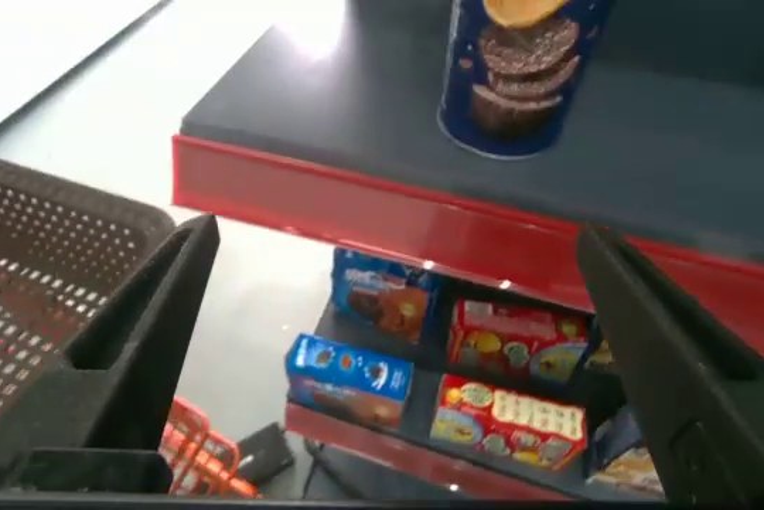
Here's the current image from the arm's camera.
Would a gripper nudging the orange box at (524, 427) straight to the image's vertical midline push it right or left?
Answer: left
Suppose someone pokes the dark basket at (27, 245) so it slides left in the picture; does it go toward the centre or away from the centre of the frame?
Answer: away from the centre
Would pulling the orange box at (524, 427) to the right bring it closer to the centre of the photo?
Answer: no
